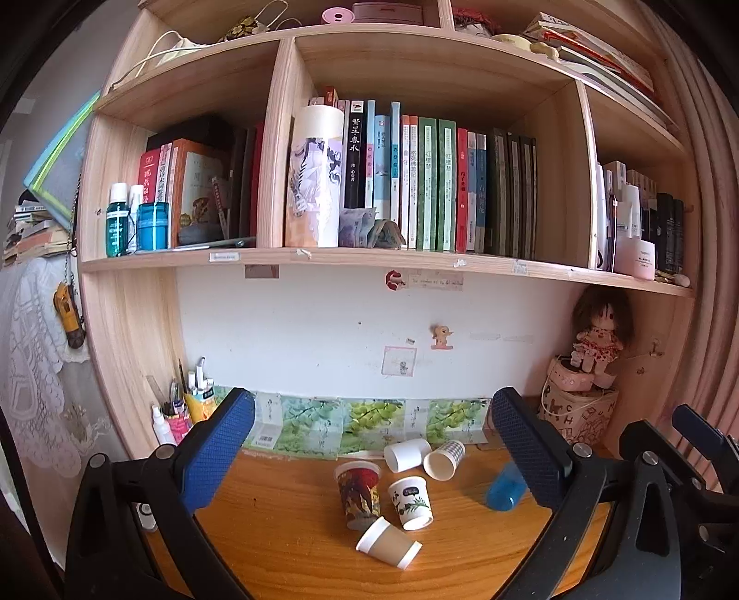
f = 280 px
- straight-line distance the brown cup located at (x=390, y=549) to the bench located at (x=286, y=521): 19.8 centimeters
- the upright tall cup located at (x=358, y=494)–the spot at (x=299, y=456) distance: 21.7 centimeters
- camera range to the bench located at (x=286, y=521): 38.2 centimeters
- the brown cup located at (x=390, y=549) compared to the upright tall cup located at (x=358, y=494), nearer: the brown cup
